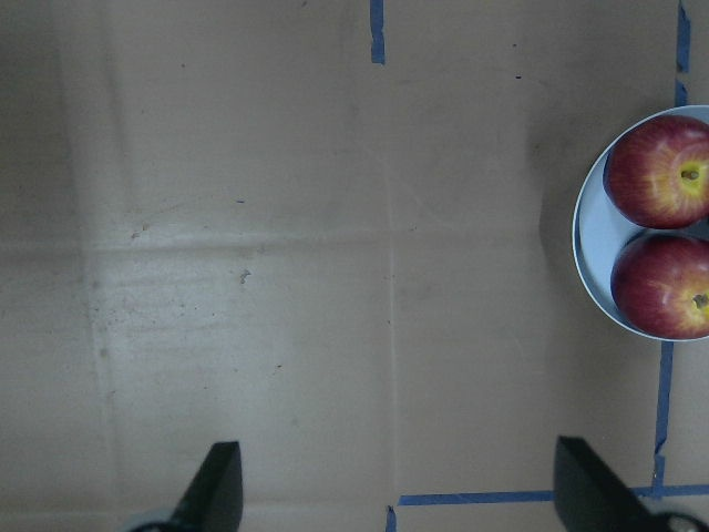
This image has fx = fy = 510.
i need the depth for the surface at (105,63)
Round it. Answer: 40 cm
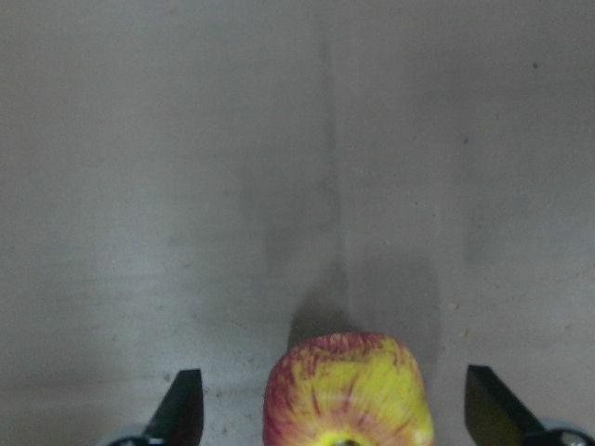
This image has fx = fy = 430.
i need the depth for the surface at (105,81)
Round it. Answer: 19 cm
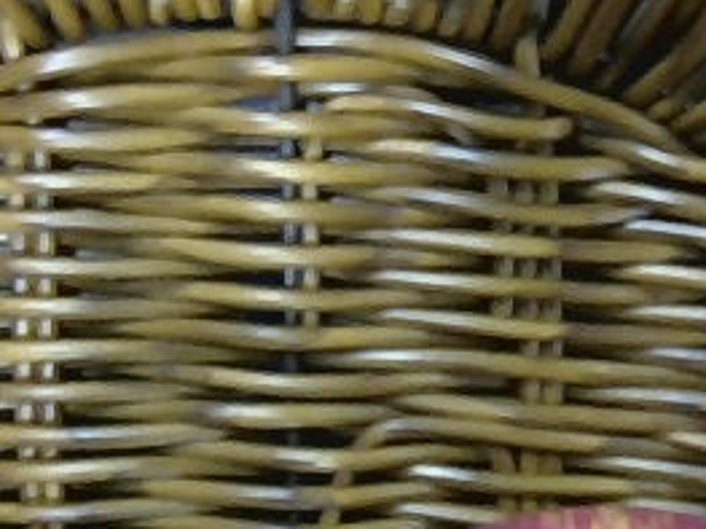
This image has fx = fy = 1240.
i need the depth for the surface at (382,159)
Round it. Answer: 15 cm
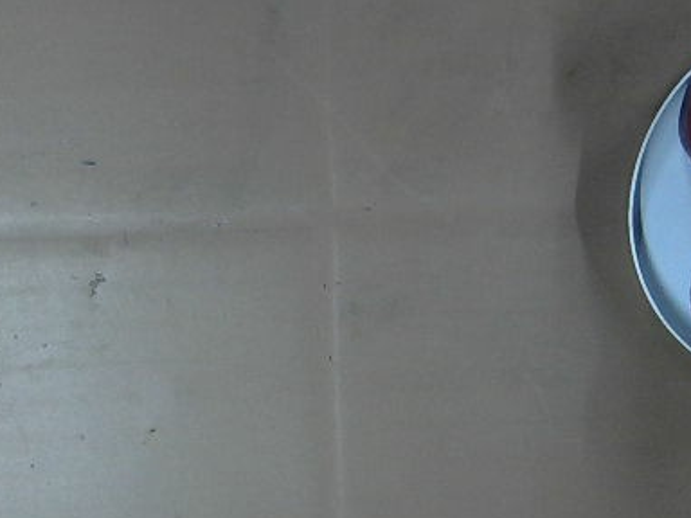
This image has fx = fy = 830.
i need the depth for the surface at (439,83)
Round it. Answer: 41 cm
